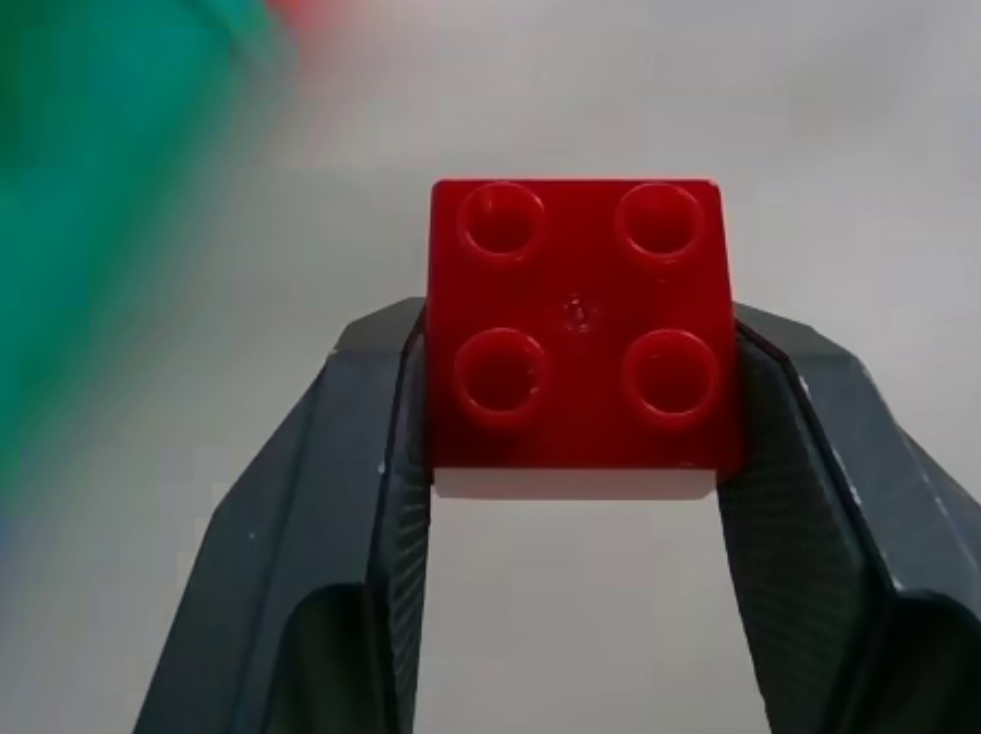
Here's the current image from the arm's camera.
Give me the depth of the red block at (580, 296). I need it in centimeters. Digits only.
9.1
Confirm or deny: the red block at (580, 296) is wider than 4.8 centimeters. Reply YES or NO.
NO.
